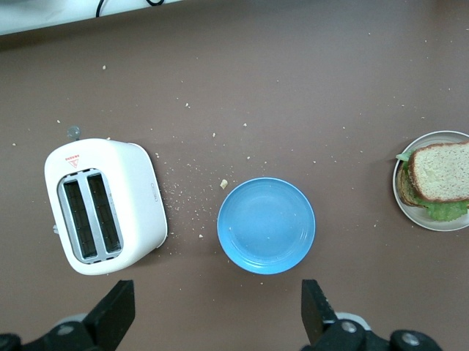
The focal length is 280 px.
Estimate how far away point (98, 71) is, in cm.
60.8
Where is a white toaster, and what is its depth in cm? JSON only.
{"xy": [105, 197], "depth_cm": 46.4}
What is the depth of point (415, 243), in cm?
58.1
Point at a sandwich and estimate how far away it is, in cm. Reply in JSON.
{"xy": [432, 177], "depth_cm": 51.8}
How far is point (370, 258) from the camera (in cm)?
58.7
